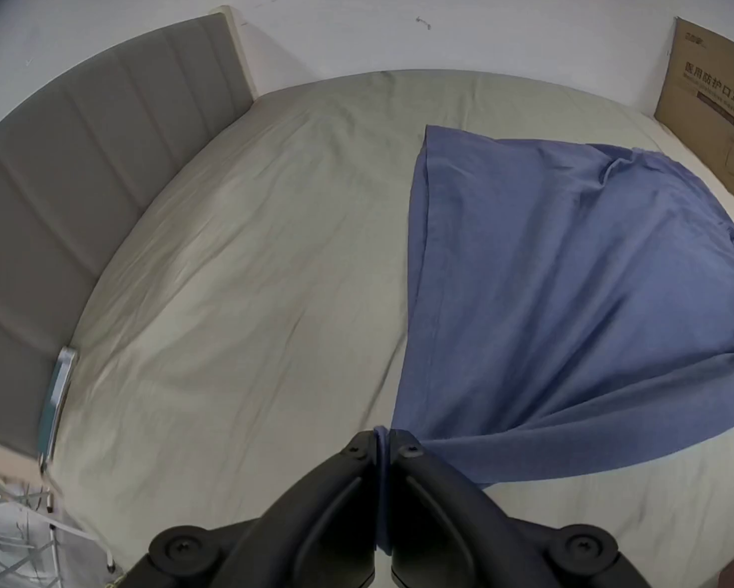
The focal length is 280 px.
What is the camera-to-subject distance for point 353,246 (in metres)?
0.271

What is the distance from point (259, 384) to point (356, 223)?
0.594 ft

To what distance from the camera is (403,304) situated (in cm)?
22.6

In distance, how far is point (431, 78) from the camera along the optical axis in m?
0.627

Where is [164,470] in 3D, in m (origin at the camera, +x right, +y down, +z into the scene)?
(-0.173, 0.142, 0.167)

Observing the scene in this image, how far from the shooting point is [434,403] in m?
0.178

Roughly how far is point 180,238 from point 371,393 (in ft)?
1.124

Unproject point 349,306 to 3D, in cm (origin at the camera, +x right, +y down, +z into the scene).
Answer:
(-1.4, 1.0, 23.2)

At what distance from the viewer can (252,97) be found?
77.3 cm

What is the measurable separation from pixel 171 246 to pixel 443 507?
426 millimetres

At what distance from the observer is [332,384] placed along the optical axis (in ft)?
0.642

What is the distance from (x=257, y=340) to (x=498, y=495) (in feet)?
0.708

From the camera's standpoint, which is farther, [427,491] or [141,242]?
[141,242]

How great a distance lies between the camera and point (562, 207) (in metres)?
0.233

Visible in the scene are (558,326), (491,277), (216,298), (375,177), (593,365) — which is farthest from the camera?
(375,177)

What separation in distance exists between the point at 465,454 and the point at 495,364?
7.7 cm

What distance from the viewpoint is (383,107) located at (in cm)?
49.5

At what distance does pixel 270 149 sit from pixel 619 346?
552mm

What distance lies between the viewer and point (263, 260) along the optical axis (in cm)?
28.1

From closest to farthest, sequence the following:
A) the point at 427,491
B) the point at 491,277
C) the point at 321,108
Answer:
the point at 427,491 < the point at 491,277 < the point at 321,108

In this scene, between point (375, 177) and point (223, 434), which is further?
point (375, 177)

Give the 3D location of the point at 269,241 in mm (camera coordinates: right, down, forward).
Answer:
(-106, -58, 297)
